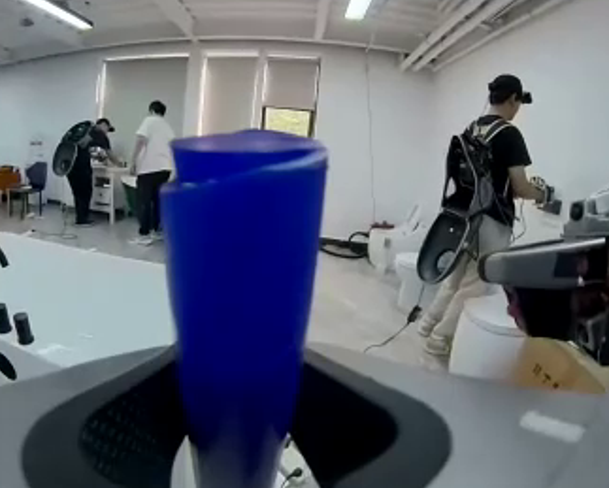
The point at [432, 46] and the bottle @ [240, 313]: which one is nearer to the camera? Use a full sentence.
Looking at the point at [432, 46] and the bottle @ [240, 313], the camera sits closer to the bottle @ [240, 313].
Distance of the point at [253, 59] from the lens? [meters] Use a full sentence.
The range from the camera to the point at [253, 59] is 3.56 metres.
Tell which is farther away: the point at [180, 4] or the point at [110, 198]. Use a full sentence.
Out of the point at [180, 4] and the point at [110, 198], the one further from the camera is the point at [110, 198].
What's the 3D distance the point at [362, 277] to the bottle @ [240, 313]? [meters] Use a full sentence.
The 3D distance between the point at [362, 277] and the bottle @ [240, 313] comes to 3.18 metres.
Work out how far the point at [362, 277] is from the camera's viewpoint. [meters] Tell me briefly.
The scene depth at the point at [362, 277] is 3.15 metres.
